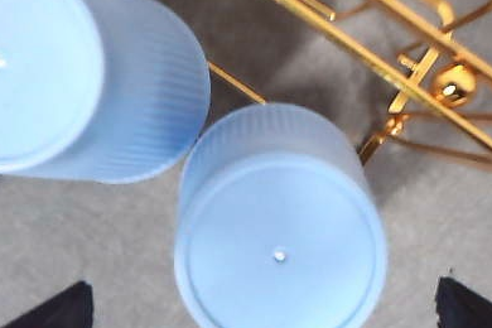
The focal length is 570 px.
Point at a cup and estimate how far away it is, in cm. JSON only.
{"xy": [281, 246], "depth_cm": 14.9}
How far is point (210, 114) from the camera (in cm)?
29.3
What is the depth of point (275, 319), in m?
0.151
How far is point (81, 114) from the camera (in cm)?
14.4
